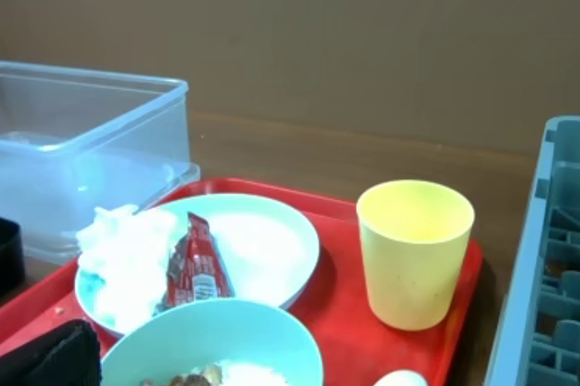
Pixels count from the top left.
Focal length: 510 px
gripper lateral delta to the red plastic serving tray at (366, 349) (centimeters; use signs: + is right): 1.7
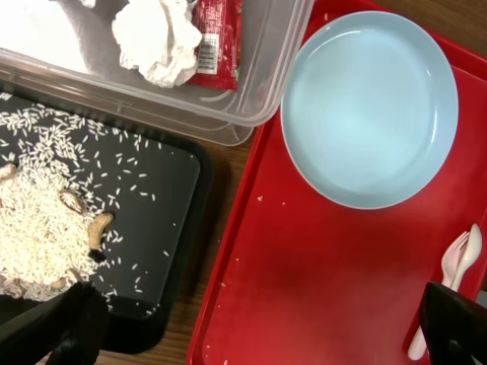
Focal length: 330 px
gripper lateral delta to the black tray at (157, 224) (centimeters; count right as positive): -9.7
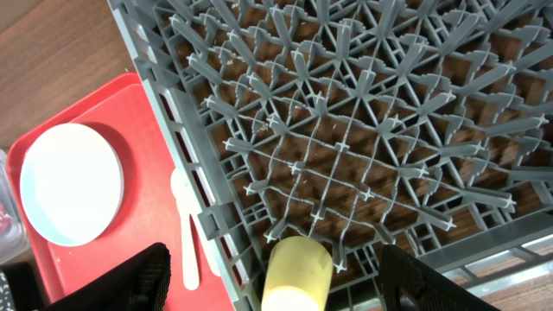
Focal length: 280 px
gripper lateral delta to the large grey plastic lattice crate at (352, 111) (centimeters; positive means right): 9.7
